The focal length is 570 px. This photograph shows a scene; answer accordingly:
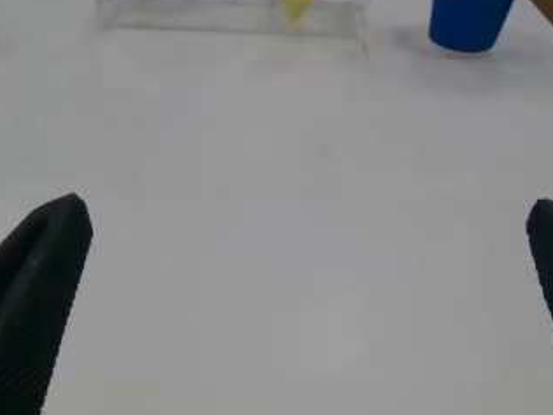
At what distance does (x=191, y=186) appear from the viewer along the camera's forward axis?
352 millimetres

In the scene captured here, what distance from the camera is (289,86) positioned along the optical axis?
455 mm

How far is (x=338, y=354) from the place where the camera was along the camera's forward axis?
262 millimetres

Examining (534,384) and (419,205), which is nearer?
(534,384)

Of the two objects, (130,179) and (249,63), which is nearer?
(130,179)

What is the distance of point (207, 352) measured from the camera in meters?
0.259

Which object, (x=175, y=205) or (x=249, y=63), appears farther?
(x=249, y=63)

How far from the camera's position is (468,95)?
0.456 meters

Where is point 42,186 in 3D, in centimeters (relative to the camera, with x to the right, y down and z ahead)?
(-14.3, -1.3, 34.6)

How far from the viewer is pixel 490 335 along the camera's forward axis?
0.275m

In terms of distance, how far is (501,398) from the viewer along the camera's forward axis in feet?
0.816

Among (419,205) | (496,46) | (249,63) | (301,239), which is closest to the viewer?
(301,239)

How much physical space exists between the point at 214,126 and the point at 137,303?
0.165m

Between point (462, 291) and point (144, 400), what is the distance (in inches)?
6.68

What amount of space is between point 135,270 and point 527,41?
1.424ft

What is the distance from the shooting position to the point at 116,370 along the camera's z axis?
24.9 cm

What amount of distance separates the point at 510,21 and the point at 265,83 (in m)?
0.279

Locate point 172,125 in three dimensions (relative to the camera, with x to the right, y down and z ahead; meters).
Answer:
(-0.074, -0.058, 0.405)

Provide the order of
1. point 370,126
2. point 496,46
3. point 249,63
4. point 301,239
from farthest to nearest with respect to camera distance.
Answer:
point 496,46 → point 249,63 → point 370,126 → point 301,239

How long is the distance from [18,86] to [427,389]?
366 mm

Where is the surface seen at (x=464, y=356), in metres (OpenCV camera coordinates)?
(0.089, 0.070, 0.265)

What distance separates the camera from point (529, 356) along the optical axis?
0.877ft

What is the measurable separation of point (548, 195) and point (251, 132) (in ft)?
0.655
